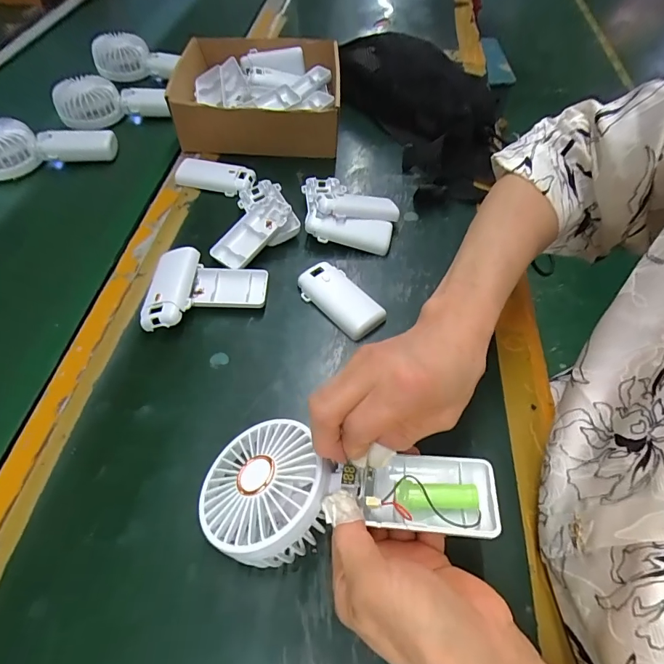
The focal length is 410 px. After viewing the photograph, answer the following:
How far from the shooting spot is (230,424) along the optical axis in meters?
0.326

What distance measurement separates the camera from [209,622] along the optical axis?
0.834 ft

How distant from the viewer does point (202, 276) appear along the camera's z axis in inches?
16.27

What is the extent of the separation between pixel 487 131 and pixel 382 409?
1.585ft

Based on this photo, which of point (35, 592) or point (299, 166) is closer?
point (35, 592)

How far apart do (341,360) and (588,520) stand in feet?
0.692

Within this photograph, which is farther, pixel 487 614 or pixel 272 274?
pixel 272 274

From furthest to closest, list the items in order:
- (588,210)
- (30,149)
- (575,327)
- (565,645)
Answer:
(575,327) → (30,149) → (588,210) → (565,645)

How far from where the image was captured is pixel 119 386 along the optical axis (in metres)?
0.347

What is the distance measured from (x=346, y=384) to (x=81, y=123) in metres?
0.629

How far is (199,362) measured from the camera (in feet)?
1.185

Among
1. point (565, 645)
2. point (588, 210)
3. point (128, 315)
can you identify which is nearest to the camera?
point (565, 645)

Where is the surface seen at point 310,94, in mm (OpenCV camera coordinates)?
(-30, -337, 575)

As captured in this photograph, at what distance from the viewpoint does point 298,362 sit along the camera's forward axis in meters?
0.366

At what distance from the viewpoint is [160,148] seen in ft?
2.005

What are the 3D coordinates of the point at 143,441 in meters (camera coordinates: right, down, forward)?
(-0.148, 0.086, 0.319)

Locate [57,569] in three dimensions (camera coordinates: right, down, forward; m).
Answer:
(-0.180, 0.157, 0.267)

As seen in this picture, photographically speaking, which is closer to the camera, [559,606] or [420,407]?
[420,407]

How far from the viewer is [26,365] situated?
20.66 inches

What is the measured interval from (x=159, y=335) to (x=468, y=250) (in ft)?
0.910

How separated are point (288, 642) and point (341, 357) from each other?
0.688ft

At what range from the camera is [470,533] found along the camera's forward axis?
224 millimetres

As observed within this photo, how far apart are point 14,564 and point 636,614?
14.24 inches
